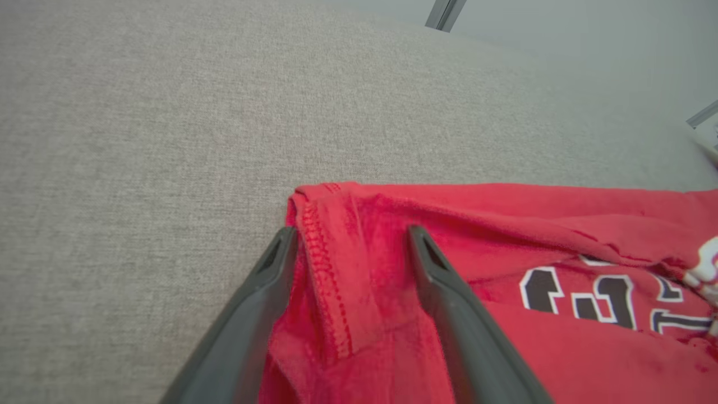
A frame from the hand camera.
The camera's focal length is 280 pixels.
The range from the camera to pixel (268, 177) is 138 mm.
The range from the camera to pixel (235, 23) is 209 mm.
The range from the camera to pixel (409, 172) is 165 mm.
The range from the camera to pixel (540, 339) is 131 mm.
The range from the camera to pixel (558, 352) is 129 mm.
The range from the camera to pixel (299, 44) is 212 mm.
